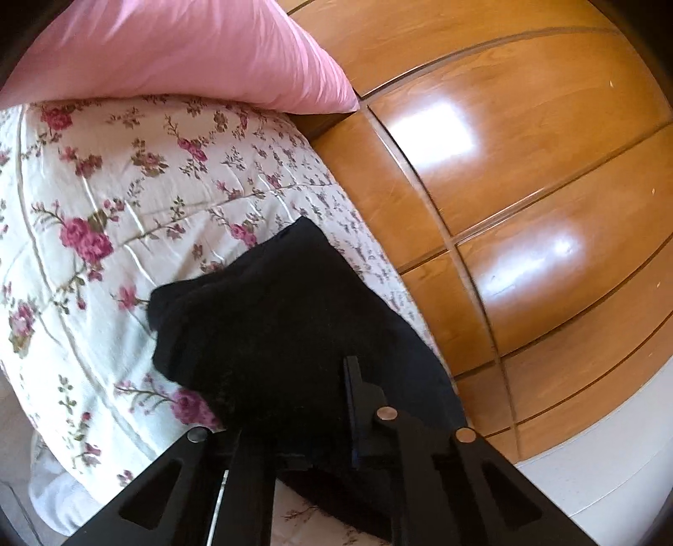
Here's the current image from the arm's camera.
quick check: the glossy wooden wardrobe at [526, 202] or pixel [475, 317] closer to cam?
The glossy wooden wardrobe at [526, 202].
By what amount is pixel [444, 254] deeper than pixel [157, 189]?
438 millimetres.
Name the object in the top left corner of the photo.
A pink pillow
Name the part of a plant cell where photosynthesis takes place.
The chloroplast
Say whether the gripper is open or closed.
The gripper looks partly open, with its jaws apart around the black cloth.
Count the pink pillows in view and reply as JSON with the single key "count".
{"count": 1}
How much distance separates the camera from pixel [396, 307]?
427 millimetres.
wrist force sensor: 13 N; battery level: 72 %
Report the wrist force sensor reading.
The wrist force sensor reads 13 N.
